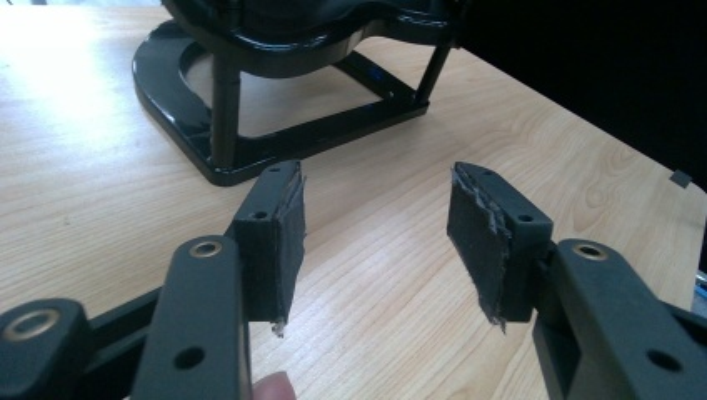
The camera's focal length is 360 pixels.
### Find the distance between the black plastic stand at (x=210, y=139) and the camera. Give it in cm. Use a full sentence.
The black plastic stand at (x=210, y=139) appears at a camera distance of 23.7 centimeters.

